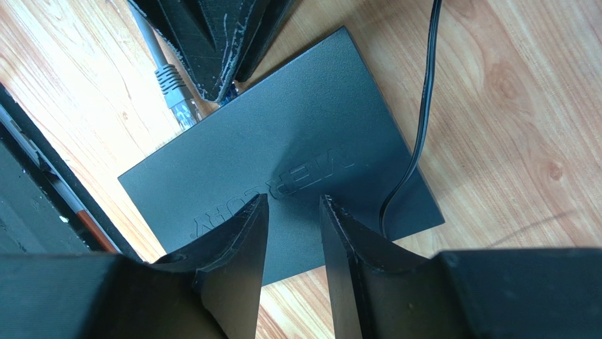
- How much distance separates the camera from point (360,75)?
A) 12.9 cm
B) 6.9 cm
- A
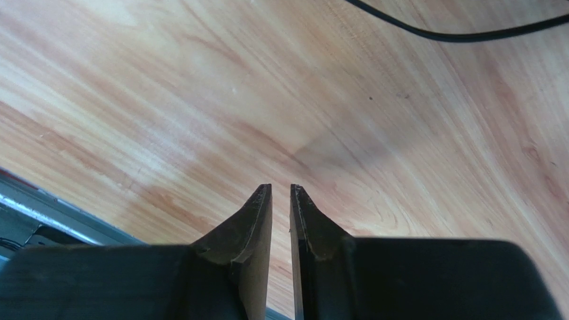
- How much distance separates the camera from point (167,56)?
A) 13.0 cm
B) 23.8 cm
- A
